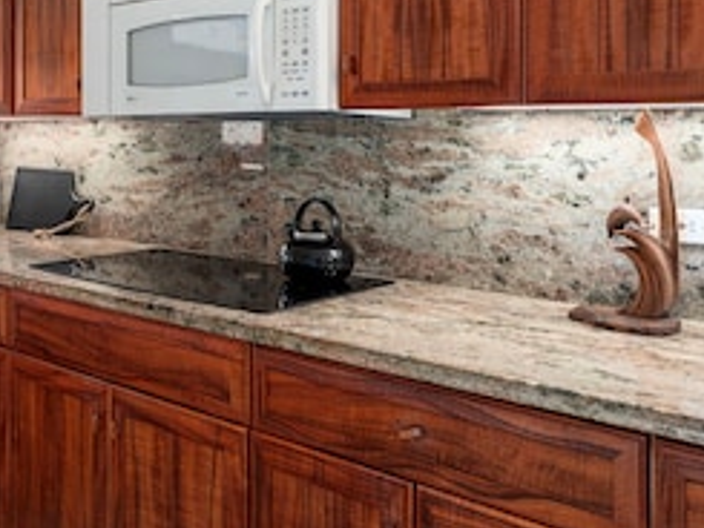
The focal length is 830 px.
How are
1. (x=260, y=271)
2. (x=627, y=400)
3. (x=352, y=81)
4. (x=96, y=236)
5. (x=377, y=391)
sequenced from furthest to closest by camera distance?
1. (x=96, y=236)
2. (x=260, y=271)
3. (x=352, y=81)
4. (x=377, y=391)
5. (x=627, y=400)

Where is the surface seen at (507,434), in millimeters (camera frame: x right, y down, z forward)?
(241, 271, 1469)

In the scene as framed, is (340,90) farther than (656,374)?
Yes

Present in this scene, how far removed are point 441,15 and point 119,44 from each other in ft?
3.46

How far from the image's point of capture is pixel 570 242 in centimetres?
204

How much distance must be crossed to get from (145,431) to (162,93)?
3.01ft

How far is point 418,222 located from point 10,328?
1184mm

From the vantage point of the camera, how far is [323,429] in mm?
1694

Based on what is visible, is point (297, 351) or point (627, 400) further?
point (297, 351)

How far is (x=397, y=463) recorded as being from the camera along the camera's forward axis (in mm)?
1596

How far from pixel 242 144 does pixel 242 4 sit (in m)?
0.66

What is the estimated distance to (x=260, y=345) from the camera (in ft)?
5.82

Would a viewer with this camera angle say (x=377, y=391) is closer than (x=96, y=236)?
Yes

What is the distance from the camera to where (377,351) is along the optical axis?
1575 mm

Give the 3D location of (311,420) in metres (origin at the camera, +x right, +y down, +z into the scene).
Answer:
(-0.09, 0.30, 1.71)

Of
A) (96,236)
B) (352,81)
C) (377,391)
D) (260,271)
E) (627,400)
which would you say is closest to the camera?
(627,400)

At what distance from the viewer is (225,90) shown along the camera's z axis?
6.88 ft

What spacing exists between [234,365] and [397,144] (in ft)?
2.65

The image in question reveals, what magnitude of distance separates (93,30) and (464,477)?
1716 mm

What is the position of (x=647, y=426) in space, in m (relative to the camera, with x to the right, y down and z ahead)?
(0.41, 0.22, 1.32)

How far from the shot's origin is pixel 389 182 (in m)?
2.31

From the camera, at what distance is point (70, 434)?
2.18 m

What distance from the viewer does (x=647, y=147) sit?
1.95 m
